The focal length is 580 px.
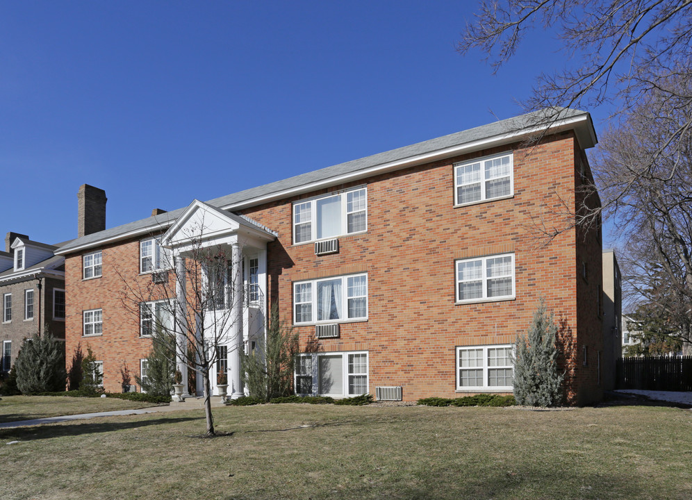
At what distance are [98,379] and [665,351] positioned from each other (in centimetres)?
3958

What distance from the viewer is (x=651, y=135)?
66.6 feet

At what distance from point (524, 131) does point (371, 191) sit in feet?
19.7

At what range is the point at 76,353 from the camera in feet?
96.4

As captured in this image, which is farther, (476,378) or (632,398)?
(632,398)

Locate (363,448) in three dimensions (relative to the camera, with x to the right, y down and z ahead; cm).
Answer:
(28, 319, 927)

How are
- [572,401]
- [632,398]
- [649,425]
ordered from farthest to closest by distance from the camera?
[632,398], [572,401], [649,425]

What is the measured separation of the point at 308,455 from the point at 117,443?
415 cm

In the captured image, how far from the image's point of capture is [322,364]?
20094mm

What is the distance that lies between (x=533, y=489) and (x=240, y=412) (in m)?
10.3

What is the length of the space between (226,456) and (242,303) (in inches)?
453

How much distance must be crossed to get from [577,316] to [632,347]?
36696 mm

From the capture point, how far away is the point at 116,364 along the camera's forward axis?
27.0 metres

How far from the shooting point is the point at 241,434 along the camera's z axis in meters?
11.4

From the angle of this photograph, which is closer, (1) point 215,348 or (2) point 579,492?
(2) point 579,492

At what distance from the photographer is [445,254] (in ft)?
57.6

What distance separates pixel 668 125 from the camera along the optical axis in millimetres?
17906

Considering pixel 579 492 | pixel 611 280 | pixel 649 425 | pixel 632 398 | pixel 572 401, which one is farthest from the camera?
pixel 611 280

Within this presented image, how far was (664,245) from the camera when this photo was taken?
23766 mm

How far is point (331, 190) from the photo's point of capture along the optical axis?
20.5 meters

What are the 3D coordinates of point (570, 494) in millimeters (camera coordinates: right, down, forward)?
(2529, 2756, 6523)

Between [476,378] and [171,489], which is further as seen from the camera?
[476,378]

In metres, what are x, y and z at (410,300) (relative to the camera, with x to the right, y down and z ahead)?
(2.01, 1.58, 18.08)
